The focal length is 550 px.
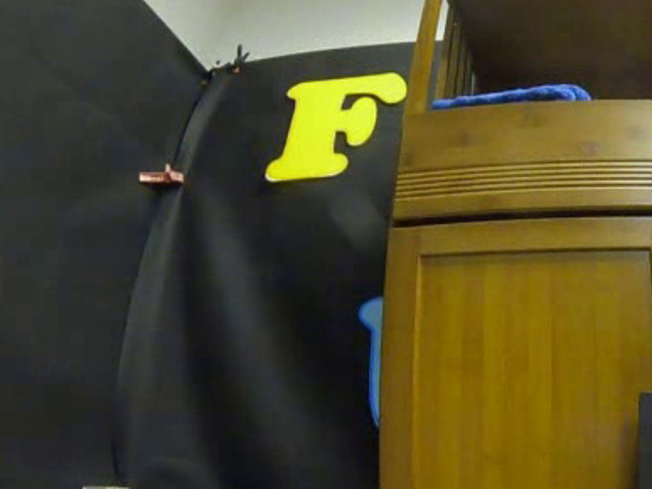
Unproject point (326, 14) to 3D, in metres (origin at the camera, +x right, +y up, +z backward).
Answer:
(-0.064, 0.802, -1.534)

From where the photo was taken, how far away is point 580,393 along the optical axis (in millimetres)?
397

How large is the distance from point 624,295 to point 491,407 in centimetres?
16.4

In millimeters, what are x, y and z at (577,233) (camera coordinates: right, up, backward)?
(223, 18, -452)

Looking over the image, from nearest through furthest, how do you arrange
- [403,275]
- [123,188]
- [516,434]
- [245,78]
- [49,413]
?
[516,434] < [403,275] < [49,413] < [123,188] < [245,78]

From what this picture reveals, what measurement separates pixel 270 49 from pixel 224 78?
0.189 metres

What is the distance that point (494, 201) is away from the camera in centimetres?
50.0

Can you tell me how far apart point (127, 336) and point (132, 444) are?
0.776 ft

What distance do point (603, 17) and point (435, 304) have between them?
68.9 centimetres

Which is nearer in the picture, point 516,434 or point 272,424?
point 516,434

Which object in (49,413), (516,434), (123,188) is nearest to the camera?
(516,434)

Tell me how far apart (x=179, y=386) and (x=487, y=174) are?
0.791m

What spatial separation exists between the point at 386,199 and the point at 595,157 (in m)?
0.618

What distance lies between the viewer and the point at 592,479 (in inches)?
14.27

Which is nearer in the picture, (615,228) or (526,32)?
(615,228)

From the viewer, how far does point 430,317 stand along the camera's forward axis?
480mm

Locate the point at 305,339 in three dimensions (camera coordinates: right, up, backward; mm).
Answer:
(-40, -201, -1014)

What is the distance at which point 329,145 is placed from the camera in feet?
3.857

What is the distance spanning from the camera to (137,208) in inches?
44.39

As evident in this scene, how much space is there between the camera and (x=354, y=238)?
1.066 meters

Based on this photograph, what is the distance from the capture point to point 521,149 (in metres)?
0.516

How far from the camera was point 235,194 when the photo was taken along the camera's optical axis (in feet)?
3.894
